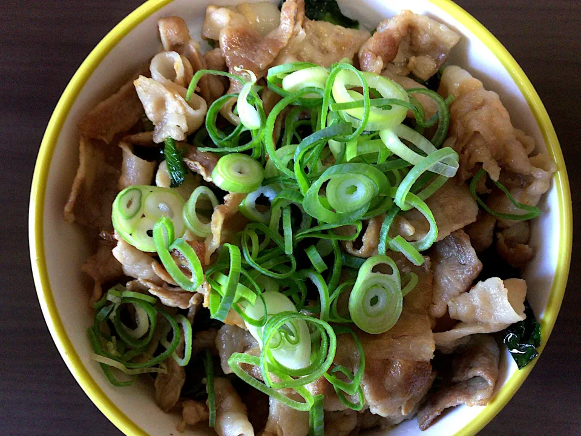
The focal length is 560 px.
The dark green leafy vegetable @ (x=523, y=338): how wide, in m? From the image, the width of the dark green leafy vegetable @ (x=523, y=338) is estimated at 0.012 meters.
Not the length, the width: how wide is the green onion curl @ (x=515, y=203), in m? The span of the green onion curl @ (x=515, y=203) from edge to edge is 0.008 meters.
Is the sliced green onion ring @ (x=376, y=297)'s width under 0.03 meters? yes
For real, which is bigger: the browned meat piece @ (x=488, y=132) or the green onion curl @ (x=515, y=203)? Comparing the real dimensions of the browned meat piece @ (x=488, y=132) and the green onion curl @ (x=515, y=203), the bigger is the browned meat piece.
